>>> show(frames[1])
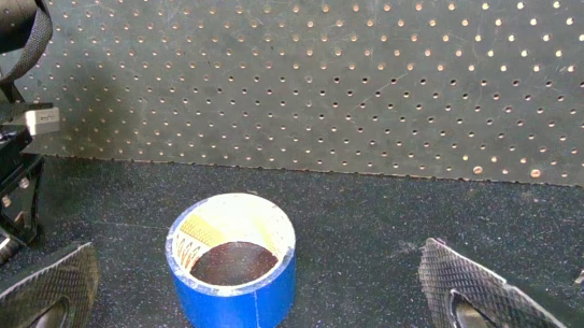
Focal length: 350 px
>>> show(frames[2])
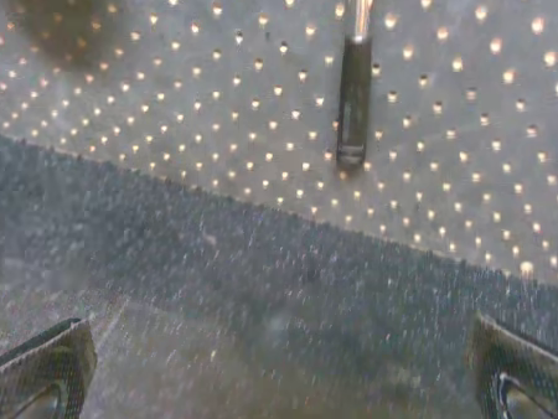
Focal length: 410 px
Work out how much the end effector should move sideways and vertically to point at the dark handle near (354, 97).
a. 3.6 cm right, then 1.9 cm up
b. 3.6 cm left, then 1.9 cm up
a. 3.6 cm right, then 1.9 cm up

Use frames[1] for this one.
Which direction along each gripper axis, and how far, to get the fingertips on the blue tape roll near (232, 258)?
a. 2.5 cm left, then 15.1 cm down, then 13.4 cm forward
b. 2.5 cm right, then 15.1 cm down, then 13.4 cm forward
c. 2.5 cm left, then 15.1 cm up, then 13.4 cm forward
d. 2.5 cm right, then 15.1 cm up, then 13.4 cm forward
a. 2.5 cm left, then 15.1 cm down, then 13.4 cm forward

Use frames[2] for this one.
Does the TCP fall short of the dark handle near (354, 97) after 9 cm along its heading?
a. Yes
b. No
a. Yes

